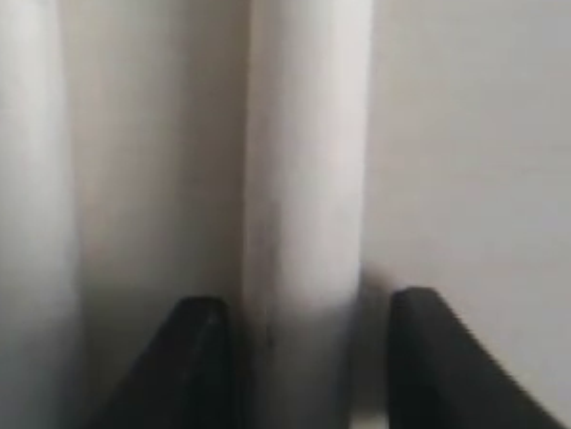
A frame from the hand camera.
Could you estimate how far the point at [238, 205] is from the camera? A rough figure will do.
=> Estimated at 12 cm.
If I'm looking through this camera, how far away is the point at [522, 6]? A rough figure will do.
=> It's 11 cm away.
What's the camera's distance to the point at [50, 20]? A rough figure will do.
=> Roughly 11 cm from the viewpoint.
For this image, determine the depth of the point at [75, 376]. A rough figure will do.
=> Maybe 12 cm.
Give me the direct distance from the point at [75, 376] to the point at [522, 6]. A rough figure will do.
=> Just about 7 cm.
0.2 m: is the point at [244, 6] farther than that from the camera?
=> no
